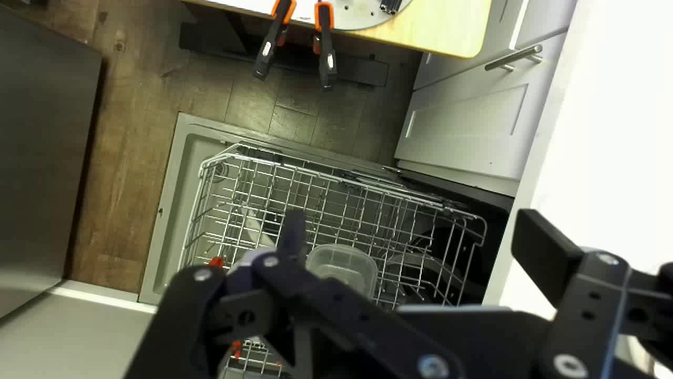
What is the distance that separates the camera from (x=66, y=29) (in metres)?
1.218

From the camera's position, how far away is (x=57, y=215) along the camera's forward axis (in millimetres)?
1130

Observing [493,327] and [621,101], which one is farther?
[621,101]

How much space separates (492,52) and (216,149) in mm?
783

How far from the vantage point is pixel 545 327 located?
0.088 meters

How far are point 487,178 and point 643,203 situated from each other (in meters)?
0.231

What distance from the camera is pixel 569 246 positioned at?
0.127 meters

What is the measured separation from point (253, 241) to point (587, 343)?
83.1cm

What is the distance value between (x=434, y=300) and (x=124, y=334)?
89.2 cm

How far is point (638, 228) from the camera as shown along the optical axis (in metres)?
0.520

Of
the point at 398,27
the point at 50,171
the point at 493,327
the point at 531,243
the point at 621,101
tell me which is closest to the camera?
the point at 493,327

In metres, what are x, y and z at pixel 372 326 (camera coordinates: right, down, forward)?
(0.007, 0.029, 0.082)

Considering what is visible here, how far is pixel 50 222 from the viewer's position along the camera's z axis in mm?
1100

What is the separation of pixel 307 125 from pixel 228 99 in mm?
280

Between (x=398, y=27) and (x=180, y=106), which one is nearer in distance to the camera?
(x=398, y=27)

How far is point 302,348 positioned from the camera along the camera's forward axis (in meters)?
0.098

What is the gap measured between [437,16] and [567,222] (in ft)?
1.152

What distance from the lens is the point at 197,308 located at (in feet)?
0.311

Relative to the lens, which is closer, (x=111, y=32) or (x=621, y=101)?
(x=621, y=101)

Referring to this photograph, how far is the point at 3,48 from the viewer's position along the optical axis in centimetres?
79.3

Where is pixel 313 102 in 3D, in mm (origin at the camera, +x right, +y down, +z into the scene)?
(-90, -306, 1337)

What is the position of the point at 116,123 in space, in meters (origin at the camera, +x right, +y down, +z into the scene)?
(-0.732, -0.221, 1.271)

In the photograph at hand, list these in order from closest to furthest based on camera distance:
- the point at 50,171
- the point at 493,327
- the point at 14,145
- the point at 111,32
the point at 493,327 → the point at 14,145 → the point at 50,171 → the point at 111,32
